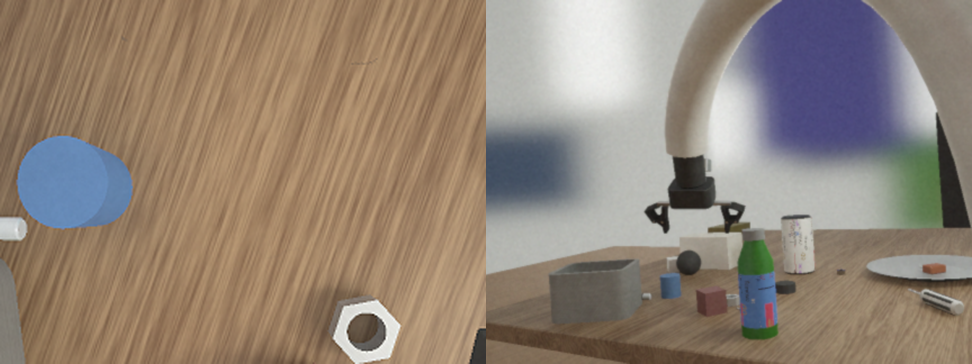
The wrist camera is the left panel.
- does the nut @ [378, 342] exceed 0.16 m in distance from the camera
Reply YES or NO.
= YES
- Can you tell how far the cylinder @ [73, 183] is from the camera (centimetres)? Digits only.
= 18.6
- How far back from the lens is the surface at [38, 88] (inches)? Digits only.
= 9.0
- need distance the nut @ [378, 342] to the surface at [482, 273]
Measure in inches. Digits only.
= 2.3
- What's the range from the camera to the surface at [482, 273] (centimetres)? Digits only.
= 22.0
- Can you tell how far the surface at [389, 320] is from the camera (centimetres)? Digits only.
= 20.5
